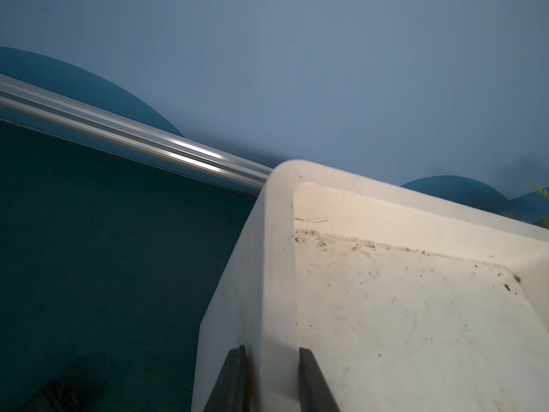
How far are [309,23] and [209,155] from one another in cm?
22.3

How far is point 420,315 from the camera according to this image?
15.5 centimetres

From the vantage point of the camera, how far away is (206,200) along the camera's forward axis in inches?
16.21

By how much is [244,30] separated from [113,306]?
353 mm

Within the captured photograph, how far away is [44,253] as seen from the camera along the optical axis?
11.26 inches

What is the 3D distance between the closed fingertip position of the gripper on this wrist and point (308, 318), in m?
0.044

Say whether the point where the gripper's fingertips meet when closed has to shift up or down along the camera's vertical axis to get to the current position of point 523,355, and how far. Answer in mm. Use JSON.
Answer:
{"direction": "down", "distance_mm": 47}

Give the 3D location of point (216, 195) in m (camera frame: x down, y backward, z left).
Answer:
(-0.016, -0.425, 0.108)

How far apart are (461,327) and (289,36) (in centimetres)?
31.5

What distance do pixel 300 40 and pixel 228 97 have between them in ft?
0.405

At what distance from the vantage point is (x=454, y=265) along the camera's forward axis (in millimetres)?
188

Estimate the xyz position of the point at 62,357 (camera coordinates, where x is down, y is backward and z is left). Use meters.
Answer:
(0.155, -0.239, 0.232)

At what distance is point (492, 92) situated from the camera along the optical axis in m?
0.318

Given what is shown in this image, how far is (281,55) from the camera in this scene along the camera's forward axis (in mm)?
299

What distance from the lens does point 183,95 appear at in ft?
1.160

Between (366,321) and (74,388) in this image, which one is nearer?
(366,321)

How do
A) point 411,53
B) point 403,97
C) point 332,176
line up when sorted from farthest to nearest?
point 403,97 → point 411,53 → point 332,176

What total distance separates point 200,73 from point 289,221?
30.3cm

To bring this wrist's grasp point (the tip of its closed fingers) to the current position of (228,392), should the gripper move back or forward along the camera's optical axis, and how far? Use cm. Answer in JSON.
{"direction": "back", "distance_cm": 2.7}

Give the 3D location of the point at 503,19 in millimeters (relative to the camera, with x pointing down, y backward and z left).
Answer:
(-186, -262, -245)

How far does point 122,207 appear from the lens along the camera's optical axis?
1.157 ft

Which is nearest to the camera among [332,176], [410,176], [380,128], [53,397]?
[332,176]

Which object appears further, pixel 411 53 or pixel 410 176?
pixel 410 176

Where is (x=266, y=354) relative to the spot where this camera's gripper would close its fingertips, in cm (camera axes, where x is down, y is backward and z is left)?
(-0.9, 1.7, 0.2)

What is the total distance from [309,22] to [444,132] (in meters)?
0.262

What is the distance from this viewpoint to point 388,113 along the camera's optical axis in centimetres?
35.1

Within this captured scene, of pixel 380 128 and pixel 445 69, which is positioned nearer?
pixel 445 69
